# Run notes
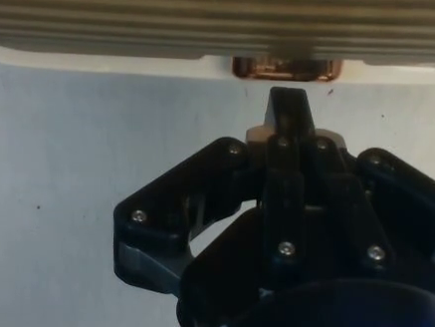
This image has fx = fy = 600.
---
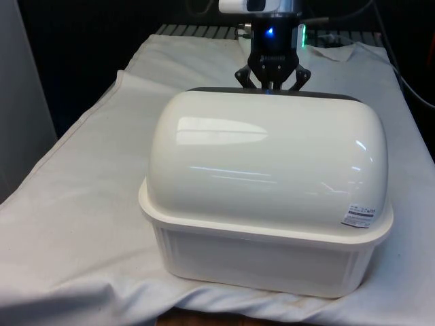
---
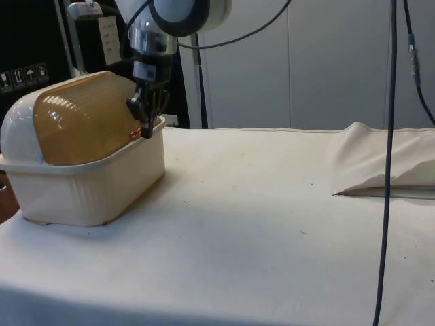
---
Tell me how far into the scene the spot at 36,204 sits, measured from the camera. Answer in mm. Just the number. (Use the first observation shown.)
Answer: 445
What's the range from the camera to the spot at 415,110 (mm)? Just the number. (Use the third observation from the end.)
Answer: 405
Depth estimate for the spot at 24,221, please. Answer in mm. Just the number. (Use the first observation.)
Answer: 451
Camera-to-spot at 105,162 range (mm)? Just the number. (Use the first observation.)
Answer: 429
